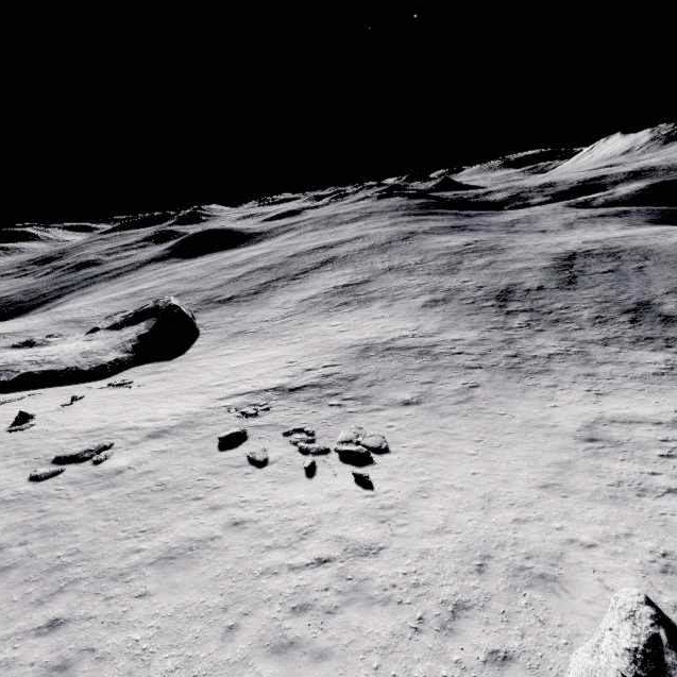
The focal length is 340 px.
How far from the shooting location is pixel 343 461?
527 inches

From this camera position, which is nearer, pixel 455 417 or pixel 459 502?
pixel 459 502

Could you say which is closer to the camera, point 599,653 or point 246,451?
point 599,653

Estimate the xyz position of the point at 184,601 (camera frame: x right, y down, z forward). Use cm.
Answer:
(-352, 599, 778)

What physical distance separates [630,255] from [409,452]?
48368 millimetres

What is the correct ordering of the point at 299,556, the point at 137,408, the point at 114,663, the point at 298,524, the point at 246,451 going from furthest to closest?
the point at 137,408
the point at 246,451
the point at 298,524
the point at 299,556
the point at 114,663

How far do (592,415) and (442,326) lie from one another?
15.8m

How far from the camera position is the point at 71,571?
8.74 metres

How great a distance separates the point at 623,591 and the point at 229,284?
74.7m

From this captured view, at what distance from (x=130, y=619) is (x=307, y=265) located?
70.1m

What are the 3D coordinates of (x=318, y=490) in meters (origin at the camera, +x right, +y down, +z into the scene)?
(-0.69, 5.16, 11.58)

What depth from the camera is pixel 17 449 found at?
15416mm

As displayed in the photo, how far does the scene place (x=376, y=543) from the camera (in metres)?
9.14

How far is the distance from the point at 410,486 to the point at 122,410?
1713 cm

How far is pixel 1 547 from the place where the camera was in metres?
9.64

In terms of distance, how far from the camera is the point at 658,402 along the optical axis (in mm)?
17831

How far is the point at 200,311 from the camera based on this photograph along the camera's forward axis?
58.1m

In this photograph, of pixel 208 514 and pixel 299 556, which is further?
pixel 208 514

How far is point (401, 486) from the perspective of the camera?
11.7 metres

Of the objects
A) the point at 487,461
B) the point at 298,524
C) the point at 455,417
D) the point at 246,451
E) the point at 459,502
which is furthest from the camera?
the point at 455,417

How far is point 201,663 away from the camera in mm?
6513

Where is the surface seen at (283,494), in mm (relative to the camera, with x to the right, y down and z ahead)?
(-1853, 5230, 11406)

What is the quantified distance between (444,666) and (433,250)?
63.8 m
